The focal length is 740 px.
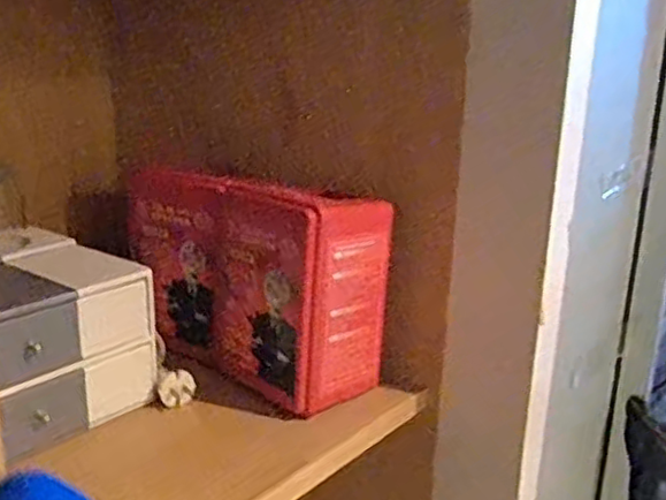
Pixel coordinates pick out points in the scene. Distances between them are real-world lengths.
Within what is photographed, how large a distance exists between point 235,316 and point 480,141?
0.27 m

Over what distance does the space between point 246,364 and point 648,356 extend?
20.57 inches

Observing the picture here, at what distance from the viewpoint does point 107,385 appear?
608mm

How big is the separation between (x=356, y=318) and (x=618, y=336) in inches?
15.63

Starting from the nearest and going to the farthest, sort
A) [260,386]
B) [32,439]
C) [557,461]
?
[32,439] < [260,386] < [557,461]

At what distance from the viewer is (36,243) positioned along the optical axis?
2.252 ft

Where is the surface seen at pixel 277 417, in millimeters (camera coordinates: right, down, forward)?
(-50, 151, 661)

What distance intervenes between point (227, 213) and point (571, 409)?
0.46 meters

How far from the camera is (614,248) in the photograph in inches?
33.81

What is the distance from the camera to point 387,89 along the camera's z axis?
654 mm

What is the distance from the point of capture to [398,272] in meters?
0.71

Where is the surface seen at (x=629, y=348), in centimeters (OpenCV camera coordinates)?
(34.5, 11.6, 89.6)

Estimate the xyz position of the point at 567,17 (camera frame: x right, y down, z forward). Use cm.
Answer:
(17.8, -17.7, 59.2)

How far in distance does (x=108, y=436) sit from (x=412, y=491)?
0.31 m

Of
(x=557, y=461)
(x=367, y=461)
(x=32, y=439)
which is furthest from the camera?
(x=557, y=461)

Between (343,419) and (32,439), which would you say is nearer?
(32,439)

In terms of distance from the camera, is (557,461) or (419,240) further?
(557,461)

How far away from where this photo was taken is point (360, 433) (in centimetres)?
67.2

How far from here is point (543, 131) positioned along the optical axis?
2.009 feet

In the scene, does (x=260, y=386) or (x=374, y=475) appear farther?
(x=374, y=475)

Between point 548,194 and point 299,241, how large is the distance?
20.2cm

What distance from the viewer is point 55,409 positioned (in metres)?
0.57

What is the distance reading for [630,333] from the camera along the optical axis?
0.90 m
